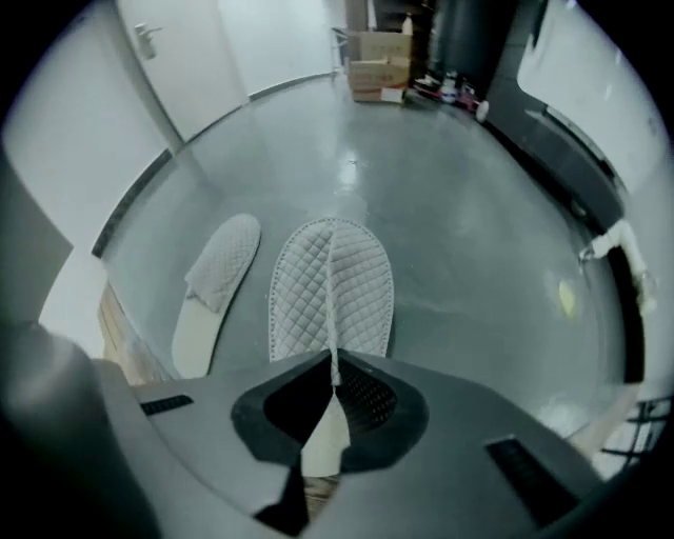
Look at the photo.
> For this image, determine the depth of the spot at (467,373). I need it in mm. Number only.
141
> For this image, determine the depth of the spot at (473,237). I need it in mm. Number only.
211
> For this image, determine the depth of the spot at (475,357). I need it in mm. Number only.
146
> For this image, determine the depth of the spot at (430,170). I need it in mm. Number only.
286
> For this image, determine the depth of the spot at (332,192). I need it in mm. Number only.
276
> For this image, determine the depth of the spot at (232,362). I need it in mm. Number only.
177
